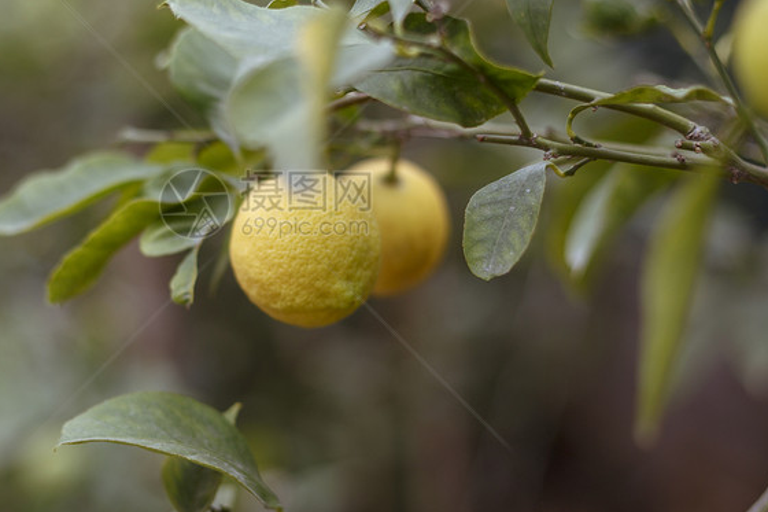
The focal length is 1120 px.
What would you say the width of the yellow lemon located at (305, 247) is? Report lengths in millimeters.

51 mm

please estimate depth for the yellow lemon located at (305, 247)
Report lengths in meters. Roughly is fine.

0.36 m

